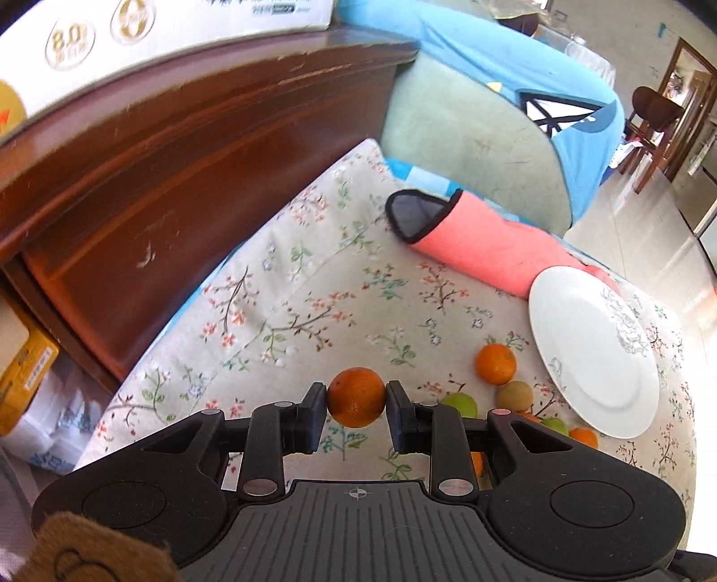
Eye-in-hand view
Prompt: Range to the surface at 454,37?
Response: The depth is 30.7 centimetres.

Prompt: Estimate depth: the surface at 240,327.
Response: Around 22.9 centimetres.

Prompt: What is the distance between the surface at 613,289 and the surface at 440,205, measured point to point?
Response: ~25.8 centimetres

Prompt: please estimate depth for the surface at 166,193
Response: About 16.2 centimetres.

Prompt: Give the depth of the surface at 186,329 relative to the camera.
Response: Estimated at 20.3 centimetres.

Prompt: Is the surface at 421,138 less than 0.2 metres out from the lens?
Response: No

